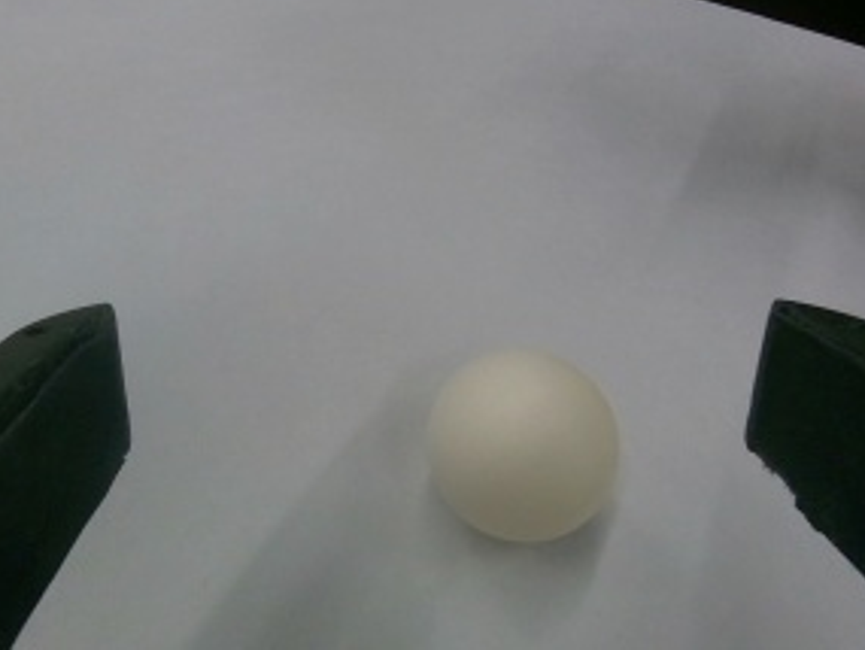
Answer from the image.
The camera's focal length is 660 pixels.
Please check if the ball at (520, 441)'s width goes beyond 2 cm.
yes
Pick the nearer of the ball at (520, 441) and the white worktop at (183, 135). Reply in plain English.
It looks like the ball is nearer.
